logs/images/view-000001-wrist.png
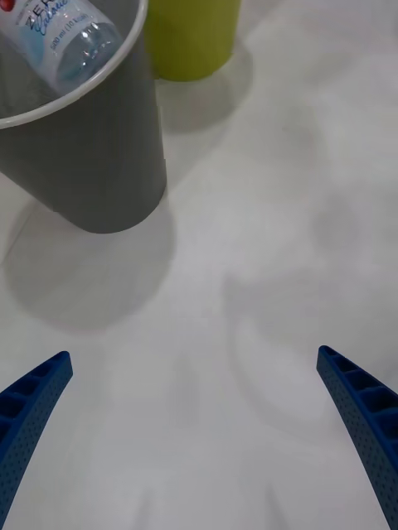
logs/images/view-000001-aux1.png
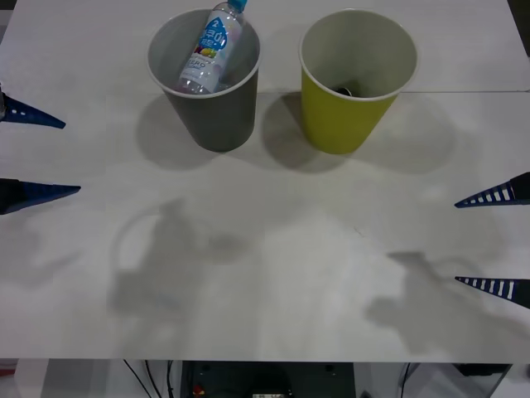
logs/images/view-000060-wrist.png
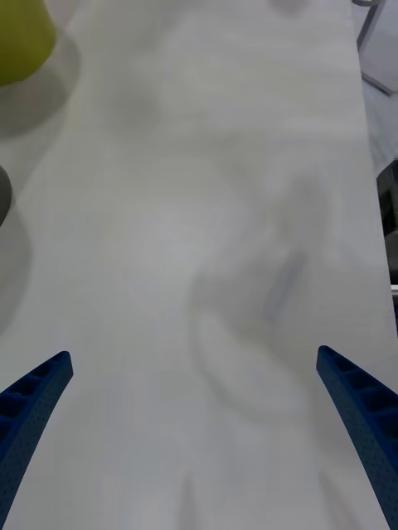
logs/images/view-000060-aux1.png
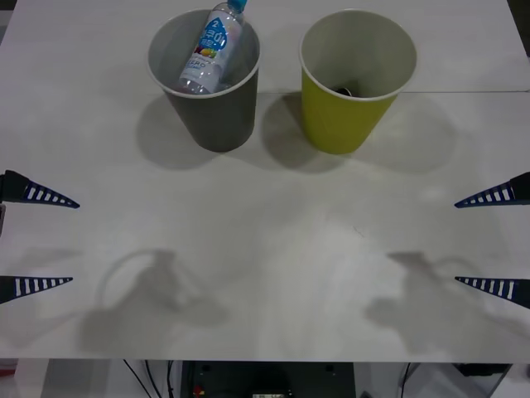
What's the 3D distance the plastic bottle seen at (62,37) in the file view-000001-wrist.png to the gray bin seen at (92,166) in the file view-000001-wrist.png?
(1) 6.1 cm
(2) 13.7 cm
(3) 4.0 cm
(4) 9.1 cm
4

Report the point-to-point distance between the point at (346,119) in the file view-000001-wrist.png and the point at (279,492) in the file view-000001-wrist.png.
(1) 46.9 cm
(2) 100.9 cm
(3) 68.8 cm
1

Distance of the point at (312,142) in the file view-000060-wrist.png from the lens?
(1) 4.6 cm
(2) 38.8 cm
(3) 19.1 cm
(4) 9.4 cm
2

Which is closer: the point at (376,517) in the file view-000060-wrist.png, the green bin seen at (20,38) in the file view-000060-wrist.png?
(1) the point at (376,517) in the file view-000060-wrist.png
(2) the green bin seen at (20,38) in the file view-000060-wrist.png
1

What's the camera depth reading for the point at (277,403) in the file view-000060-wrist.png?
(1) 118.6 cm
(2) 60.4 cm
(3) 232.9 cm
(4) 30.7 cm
4

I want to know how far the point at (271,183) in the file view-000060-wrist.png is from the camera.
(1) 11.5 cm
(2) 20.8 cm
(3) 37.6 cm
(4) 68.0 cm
3

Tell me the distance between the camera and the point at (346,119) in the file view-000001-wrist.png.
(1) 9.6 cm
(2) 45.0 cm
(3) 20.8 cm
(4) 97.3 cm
2

